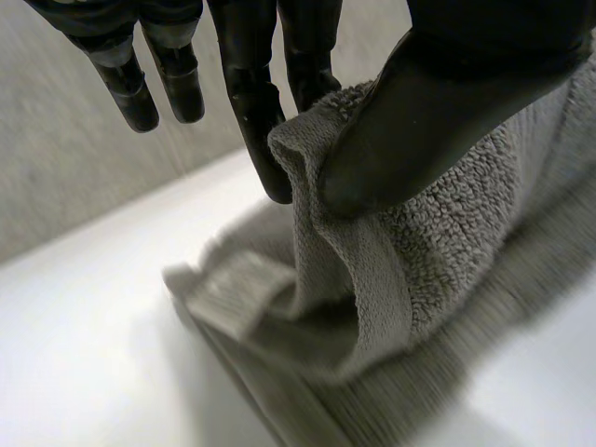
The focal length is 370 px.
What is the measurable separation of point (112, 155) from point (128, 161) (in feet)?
0.09

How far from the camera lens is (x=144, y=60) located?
1.952ft

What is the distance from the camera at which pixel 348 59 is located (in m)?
0.79

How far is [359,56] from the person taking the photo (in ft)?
2.65

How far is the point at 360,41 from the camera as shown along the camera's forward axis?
799 millimetres

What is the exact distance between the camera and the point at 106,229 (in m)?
0.53

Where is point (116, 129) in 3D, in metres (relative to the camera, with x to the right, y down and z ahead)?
(-0.299, -0.159, 0.598)

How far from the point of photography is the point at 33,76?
1.735 feet

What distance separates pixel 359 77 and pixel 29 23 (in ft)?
1.98

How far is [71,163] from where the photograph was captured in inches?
22.66

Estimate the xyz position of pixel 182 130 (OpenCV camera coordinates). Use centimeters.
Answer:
(-20.7, -17.1, 65.2)

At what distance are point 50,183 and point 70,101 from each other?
0.429ft

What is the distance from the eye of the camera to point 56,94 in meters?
0.55

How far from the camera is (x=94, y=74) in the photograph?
22.24 inches

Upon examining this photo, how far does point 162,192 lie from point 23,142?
0.21 metres

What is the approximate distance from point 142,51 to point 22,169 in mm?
260

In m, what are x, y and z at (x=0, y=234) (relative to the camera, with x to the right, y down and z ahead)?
(-0.453, 0.012, 0.550)

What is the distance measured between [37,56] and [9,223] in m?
0.25
